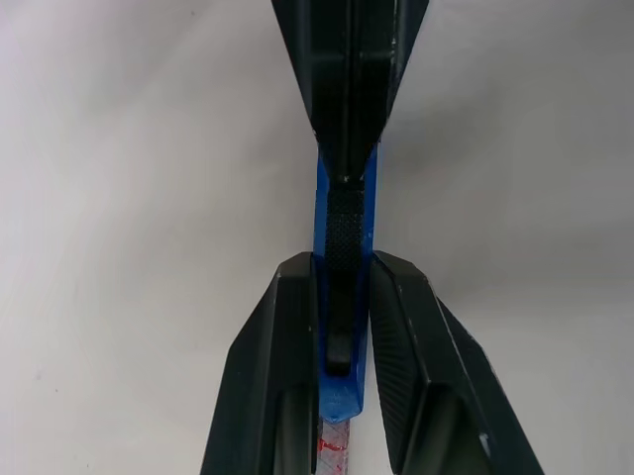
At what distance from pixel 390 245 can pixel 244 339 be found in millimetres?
49

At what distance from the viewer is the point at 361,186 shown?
9.2cm

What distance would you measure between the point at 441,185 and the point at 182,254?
0.07m

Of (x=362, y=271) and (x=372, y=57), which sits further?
(x=362, y=271)

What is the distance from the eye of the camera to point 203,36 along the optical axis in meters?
0.12

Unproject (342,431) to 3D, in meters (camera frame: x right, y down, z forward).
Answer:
(0.006, 0.048, 0.096)

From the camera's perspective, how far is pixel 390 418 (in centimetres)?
7.2

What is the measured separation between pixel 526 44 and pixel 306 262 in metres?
0.08

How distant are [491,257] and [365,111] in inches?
1.99

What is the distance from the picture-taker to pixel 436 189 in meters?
0.10

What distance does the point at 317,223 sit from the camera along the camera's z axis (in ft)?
0.31

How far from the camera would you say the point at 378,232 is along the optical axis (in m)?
0.10

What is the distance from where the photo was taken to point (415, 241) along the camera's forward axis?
0.10m

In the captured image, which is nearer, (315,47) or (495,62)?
(315,47)

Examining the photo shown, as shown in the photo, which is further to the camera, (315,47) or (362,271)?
(362,271)

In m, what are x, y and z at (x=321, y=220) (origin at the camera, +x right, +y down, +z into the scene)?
(0.001, -0.004, 0.092)

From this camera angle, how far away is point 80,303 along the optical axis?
0.405ft
